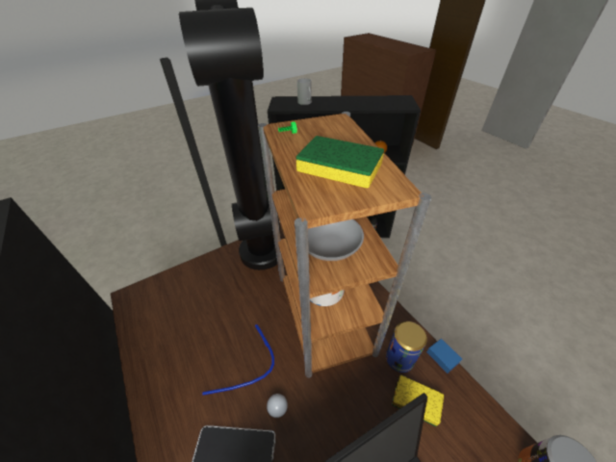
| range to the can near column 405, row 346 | 60.3cm |
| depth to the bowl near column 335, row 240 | 54.1cm |
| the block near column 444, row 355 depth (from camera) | 68.4cm |
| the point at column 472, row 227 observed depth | 222.1cm |
